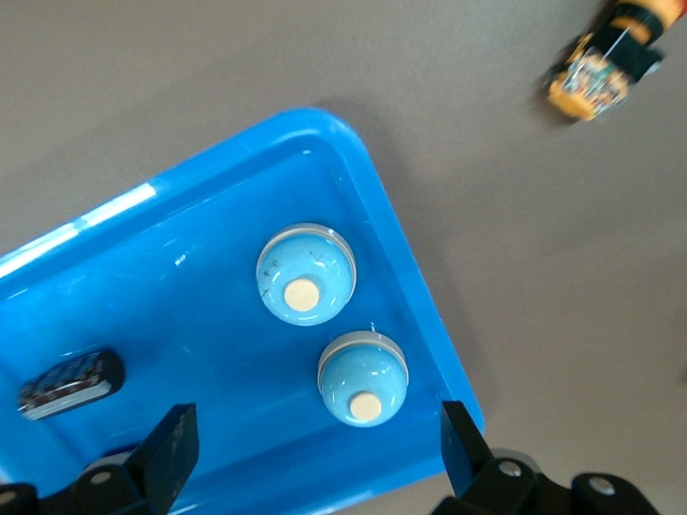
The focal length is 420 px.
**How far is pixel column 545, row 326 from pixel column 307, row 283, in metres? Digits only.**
0.174

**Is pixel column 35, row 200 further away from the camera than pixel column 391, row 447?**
No

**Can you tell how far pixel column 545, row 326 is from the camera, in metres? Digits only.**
0.290

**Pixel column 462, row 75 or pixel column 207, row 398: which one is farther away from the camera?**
pixel column 207, row 398

